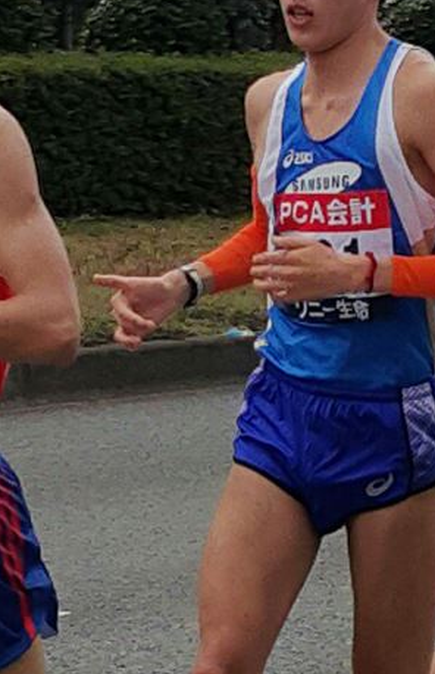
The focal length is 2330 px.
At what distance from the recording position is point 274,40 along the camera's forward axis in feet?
84.7

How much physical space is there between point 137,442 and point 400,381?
278 inches

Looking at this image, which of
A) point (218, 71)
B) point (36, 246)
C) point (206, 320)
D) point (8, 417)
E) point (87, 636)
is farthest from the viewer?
point (218, 71)

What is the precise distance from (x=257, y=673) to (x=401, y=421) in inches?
20.0

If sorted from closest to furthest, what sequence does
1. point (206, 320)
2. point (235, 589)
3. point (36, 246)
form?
point (36, 246), point (235, 589), point (206, 320)

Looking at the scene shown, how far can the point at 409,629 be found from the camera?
4.13 meters

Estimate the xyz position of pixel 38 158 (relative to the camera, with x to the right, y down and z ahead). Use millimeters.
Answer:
(-1364, -1363, 17941)

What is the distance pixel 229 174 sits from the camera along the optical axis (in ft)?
63.5

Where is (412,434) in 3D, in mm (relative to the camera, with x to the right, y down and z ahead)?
(343, 172, 4098)

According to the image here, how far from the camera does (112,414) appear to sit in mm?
12137

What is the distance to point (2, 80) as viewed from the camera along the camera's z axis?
58.2 feet

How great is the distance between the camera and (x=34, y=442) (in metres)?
11.1

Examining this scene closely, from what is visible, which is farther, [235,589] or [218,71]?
[218,71]

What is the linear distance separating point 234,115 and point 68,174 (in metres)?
1.90

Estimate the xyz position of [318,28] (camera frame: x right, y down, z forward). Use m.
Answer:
(0.18, -0.55, 4.19)

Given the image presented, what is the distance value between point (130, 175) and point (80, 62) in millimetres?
963

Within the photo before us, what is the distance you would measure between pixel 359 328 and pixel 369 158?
299mm

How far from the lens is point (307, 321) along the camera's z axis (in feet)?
13.6

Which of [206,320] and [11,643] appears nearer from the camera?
[11,643]

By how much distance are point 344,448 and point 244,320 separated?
34.1 ft

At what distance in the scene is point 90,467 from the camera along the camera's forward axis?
10349 millimetres

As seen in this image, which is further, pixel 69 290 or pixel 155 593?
pixel 155 593

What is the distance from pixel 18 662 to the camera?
3.41 m
